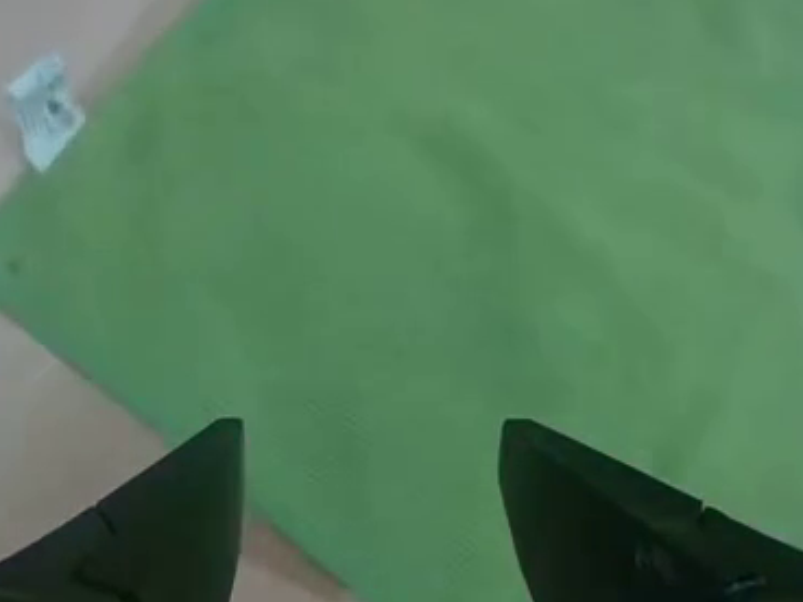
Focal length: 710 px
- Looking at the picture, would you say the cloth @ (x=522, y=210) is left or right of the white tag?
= right
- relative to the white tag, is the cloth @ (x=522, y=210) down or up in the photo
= down
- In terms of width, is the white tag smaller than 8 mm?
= No.
